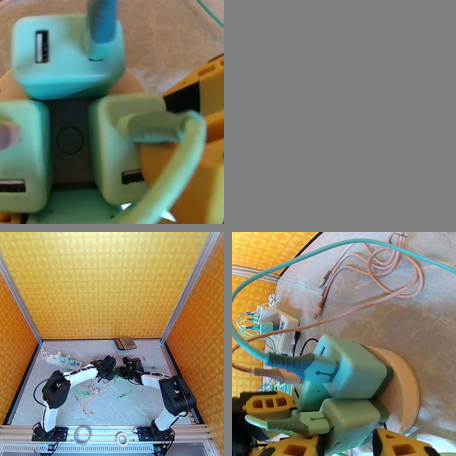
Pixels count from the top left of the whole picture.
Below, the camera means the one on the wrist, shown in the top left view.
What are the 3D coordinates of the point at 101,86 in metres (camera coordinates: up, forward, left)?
(0.009, 0.085, 0.004)

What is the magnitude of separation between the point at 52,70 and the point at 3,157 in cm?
3.3

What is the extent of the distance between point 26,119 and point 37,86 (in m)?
0.013

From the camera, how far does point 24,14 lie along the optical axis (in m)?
0.140

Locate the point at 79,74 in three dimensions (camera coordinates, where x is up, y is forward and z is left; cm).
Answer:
(1.2, 7.4, 1.0)

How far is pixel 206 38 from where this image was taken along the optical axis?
0.170 meters

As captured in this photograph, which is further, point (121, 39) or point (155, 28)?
point (155, 28)

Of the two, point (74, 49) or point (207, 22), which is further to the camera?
point (207, 22)

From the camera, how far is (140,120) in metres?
0.069

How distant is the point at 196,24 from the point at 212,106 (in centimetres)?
10.4

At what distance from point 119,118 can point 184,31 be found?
12.3cm

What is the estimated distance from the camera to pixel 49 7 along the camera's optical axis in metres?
0.143

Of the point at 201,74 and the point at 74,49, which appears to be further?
the point at 201,74

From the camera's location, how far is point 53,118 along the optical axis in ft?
0.345

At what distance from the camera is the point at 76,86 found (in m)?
0.081

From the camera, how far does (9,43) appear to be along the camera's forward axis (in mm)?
138

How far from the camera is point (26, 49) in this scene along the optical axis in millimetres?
71

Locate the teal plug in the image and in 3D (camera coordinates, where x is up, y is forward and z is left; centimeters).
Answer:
(68,219), at (-3.8, 7.4, 1.4)
